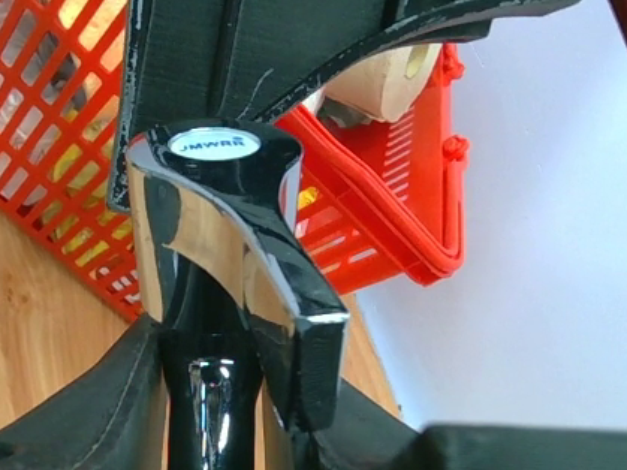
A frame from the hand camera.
[request] Camera distance of pixel 578,334 (centimetres)?
[reply] 65.7
[request] Is pixel 171,45 less than 10 cm from the camera? Answer yes or no.
[reply] No.
[request] Is it more than 20 cm from the camera to pixel 193,139? Answer yes or no.
[reply] No.
